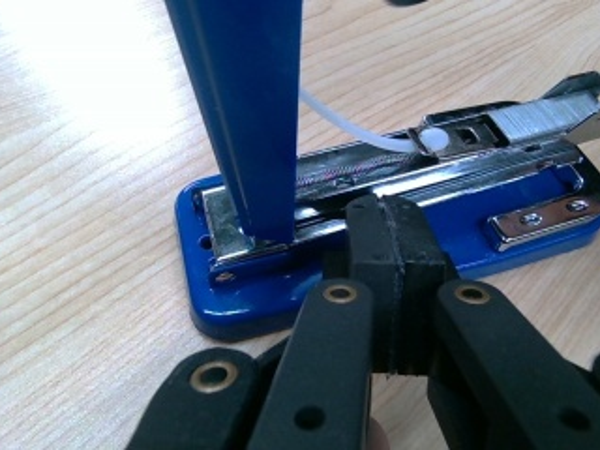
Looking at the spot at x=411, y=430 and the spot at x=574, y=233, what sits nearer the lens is the spot at x=411, y=430.
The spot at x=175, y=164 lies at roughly 14.1 cm from the camera.
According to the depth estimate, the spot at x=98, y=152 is 14.4 cm from the camera.
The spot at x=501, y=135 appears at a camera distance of 10.9 cm.
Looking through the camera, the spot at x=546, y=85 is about 17.0 cm away.
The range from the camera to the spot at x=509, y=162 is 11.0 cm.
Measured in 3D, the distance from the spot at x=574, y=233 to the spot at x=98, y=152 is 15.5 cm.
